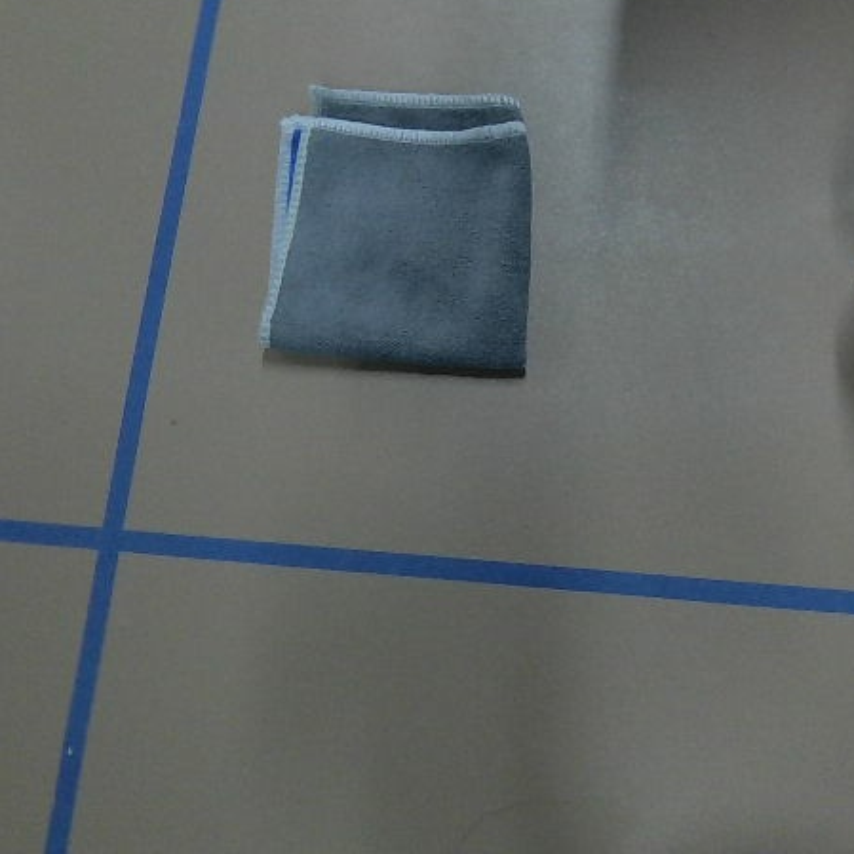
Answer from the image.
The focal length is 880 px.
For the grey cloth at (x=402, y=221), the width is 12.6 cm.
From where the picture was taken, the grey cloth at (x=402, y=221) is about 42.1 cm away.
